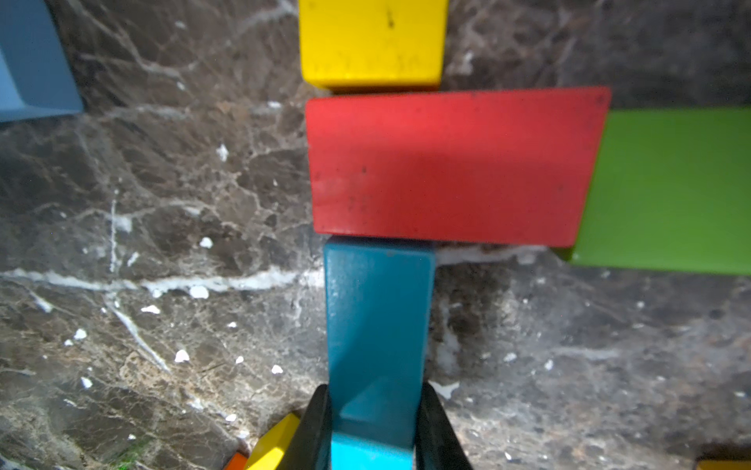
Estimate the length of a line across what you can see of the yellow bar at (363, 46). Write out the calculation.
Actual size ≈ 2.8 cm
Endpoints: (299, 46), (444, 46)
Size in the image = 444 − 299 = 145 px
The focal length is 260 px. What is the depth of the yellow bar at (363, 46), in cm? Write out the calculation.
Distance from the camera = focal length × actual size / size in the image = 260 × 2.8 / 145 = 5.0 cm
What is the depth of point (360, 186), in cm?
5.9
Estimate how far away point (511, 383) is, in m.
0.089
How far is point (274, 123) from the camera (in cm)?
7.6
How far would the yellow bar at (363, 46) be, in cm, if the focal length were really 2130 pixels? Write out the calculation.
Distance from the camera = focal length × actual size / size in the image = 2130 × 2.8 / 145 = 41.1 cm
